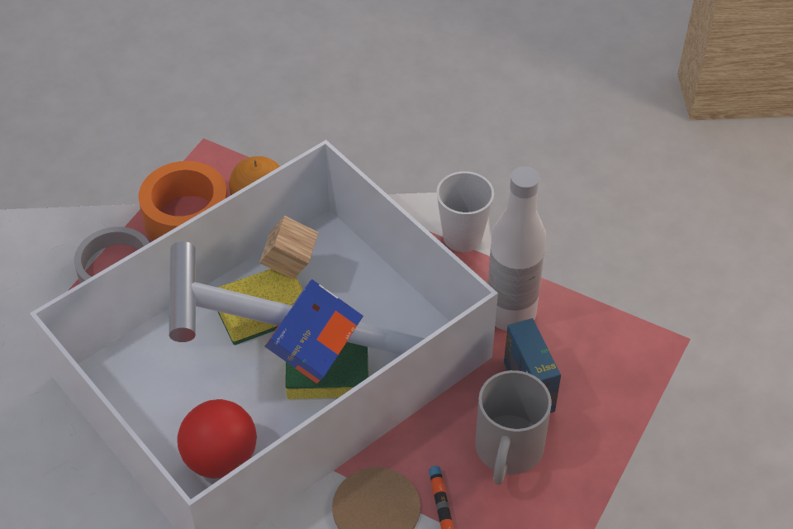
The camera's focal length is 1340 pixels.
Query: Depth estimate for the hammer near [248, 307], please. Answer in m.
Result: 1.41 m
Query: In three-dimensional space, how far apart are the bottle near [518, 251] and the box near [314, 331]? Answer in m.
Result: 0.24 m
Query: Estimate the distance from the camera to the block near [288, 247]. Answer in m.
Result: 1.52 m
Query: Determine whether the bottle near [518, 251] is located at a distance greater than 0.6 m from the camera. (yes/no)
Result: yes
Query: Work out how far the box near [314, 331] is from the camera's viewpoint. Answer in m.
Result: 1.43 m
